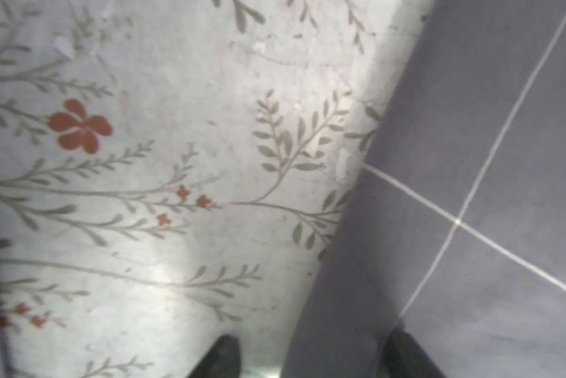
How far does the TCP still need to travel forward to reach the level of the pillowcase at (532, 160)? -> About 16 mm.
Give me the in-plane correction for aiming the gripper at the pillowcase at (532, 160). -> 68 mm right and 59 mm up.
